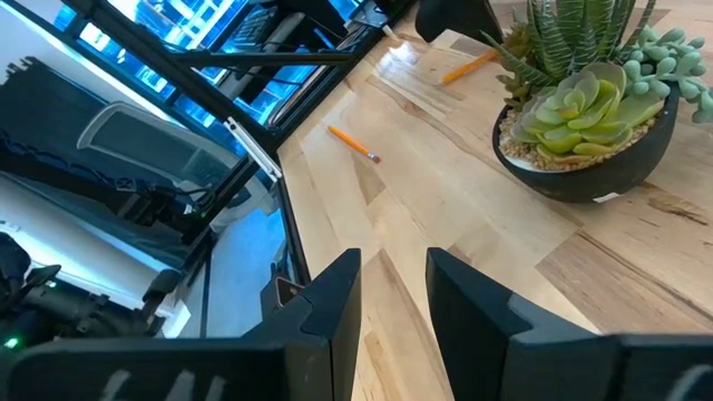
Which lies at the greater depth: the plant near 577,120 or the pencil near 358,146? pencil
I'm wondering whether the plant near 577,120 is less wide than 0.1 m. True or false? true
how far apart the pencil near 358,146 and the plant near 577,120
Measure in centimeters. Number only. 32.9
